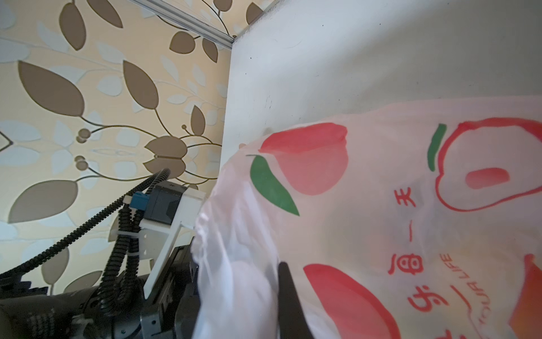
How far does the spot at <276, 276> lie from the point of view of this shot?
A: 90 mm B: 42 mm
A
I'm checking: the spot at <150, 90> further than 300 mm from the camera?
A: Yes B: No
A
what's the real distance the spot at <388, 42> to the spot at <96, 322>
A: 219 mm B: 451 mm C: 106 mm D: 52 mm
B
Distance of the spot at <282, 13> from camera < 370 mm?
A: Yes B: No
B
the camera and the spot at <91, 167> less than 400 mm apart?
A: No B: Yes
A
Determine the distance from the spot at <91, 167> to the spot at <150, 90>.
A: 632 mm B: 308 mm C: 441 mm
B
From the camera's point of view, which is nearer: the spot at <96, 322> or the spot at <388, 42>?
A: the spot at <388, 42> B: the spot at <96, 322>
B
